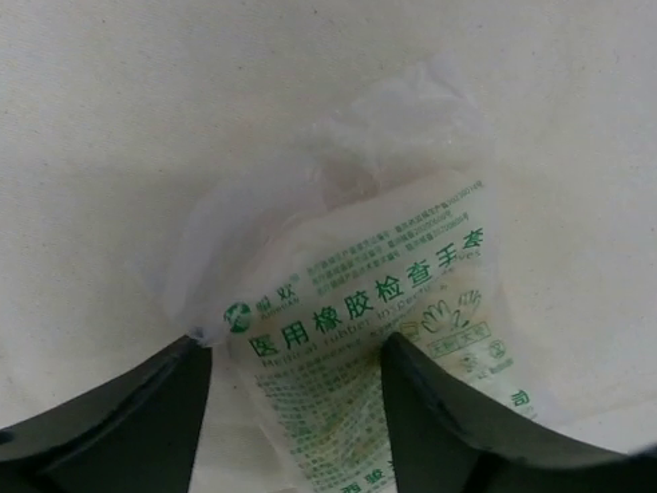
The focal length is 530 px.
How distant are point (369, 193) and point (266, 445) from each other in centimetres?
9.1

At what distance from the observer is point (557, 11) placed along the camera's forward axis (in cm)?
14.8

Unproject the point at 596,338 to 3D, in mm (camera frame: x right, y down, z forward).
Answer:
(91, 31, 180)

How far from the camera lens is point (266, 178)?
143 mm

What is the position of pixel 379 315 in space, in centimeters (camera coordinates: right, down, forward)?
(1.3, 1.8, 13.9)

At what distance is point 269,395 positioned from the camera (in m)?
0.141

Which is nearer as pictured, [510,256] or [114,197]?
[114,197]

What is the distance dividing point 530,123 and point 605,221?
42 millimetres

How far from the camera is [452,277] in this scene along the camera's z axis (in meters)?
0.146

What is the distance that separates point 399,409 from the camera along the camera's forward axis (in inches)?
4.69

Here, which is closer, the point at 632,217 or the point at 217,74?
the point at 217,74

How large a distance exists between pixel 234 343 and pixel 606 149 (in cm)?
12.4

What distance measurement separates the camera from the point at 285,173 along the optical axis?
0.142 meters

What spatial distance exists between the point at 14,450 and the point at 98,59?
10.3cm

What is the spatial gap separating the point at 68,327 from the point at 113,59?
0.076m

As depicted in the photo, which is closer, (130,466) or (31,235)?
(130,466)

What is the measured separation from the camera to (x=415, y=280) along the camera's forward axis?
139mm

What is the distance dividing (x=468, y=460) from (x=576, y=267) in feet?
0.405

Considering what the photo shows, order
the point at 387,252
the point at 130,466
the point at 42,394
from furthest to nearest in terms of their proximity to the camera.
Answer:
the point at 42,394
the point at 387,252
the point at 130,466

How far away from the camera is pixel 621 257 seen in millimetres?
173

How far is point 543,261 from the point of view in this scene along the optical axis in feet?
0.552

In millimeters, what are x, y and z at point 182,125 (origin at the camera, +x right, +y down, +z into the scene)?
(-39, -32, 141)

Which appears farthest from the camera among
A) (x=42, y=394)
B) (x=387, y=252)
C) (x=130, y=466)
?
(x=42, y=394)
